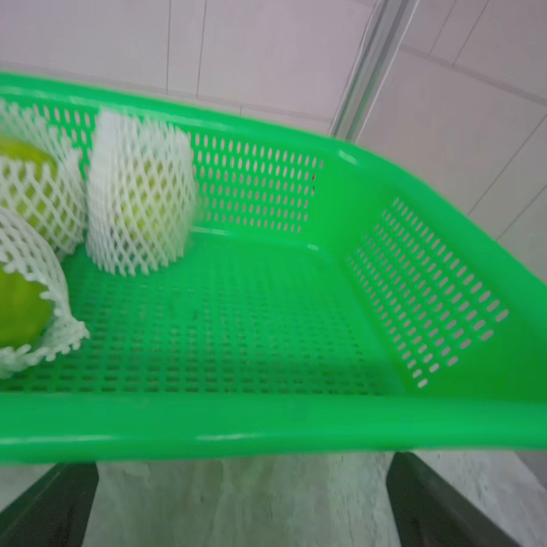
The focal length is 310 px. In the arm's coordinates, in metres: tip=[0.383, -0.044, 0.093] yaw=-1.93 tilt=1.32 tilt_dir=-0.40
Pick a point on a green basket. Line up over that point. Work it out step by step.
Green basket: pixel (342, 323)
Spot straight below the gripper: (241, 465)
Error right in the picture ≈ 0.093 m
Error up in the picture ≈ 0.131 m
Picture right, in the arm's axes = (cos(yaw), sin(yaw)) = (cos(-1.93), sin(-1.93)) = (-0.352, -0.936)
Picture up, in the arm's axes = (-sin(yaw), cos(yaw)) = (0.936, -0.352)
Move = error right × picture right + error up × picture up = 0.093 × (-0.352, -0.936) + 0.131 × (0.936, -0.352) = (0.090, -0.133) m
New position = tip + move = (0.383, -0.044) + (0.090, -0.133) = (0.473, -0.177) m
Length of the move = √(0.090² + (-0.133)²) = 0.161 m
Already lined up (within 0.02 m)? 0.161 ≥ 0.02, so no
